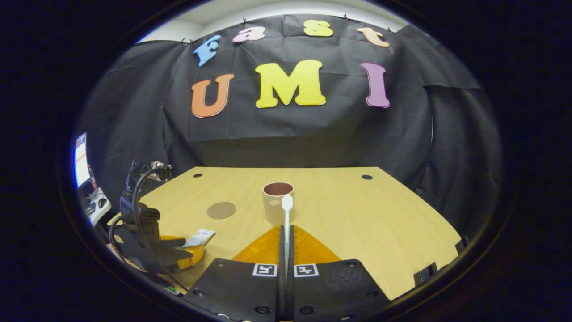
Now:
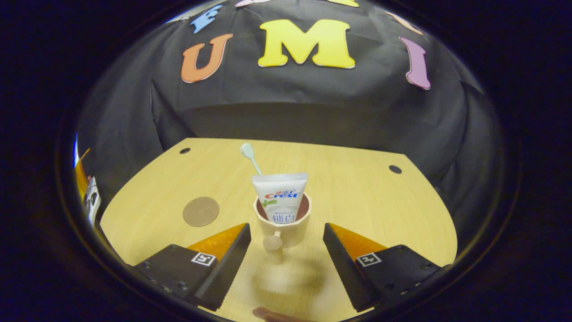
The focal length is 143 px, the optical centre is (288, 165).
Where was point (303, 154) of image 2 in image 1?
[293, 173]
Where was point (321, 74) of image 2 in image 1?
[302, 112]
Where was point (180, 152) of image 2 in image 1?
[194, 176]
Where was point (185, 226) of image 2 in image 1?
[209, 220]
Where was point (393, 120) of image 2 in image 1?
[361, 139]
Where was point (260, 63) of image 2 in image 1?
[257, 105]
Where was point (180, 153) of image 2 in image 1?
[193, 176]
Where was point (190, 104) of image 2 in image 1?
[200, 137]
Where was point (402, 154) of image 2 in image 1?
[375, 166]
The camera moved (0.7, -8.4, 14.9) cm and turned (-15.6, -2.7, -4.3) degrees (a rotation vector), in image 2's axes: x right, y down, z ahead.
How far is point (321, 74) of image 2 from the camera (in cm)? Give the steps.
In image 1: (302, 112)
Lens distortion: too large to triangulate
Estimated depth ≈ 38.5 cm
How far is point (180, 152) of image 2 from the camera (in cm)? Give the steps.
In image 1: (194, 176)
Lens distortion: too large to triangulate
Estimated depth ≈ 47.7 cm
